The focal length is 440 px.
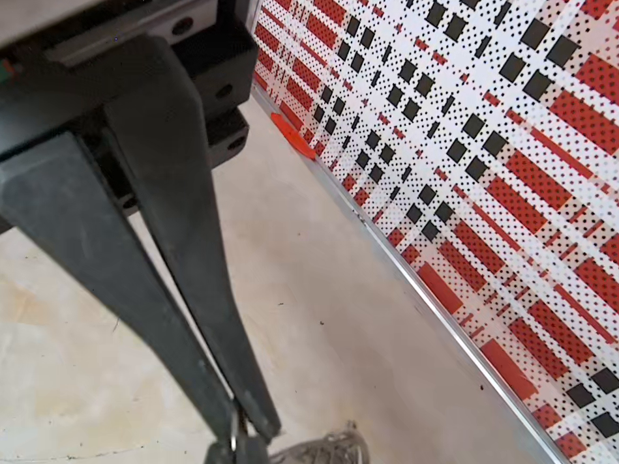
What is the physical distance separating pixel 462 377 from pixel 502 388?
69 millimetres

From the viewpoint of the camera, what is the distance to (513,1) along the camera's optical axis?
0.478 m

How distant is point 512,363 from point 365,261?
0.648 feet

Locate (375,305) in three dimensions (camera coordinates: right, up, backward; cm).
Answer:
(7.1, -7.9, -53.0)

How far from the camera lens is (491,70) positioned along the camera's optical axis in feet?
1.673

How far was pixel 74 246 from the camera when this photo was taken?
8.6 centimetres

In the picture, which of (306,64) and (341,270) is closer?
(341,270)

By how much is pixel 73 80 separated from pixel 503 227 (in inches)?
20.58

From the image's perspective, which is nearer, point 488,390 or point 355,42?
point 488,390

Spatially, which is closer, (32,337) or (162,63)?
(162,63)

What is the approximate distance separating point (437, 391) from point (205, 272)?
0.439m

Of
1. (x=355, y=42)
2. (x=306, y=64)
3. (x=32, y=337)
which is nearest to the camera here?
(x=32, y=337)

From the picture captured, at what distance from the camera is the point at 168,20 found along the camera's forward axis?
0.103 meters

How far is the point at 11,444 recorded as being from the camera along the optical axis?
0.293 meters

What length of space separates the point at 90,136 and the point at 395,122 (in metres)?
0.560

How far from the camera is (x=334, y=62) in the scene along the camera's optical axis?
0.669 meters

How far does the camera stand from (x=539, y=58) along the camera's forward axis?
0.473 m

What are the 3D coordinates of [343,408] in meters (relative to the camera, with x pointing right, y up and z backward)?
(0.028, -0.156, -0.426)

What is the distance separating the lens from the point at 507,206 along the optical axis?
0.530 metres

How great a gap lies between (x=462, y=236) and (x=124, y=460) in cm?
44.4

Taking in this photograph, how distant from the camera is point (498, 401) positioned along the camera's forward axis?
1.738 ft

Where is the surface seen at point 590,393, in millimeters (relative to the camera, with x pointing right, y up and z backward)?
(280, -155, -509)

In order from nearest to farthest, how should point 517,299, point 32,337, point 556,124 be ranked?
point 32,337
point 556,124
point 517,299
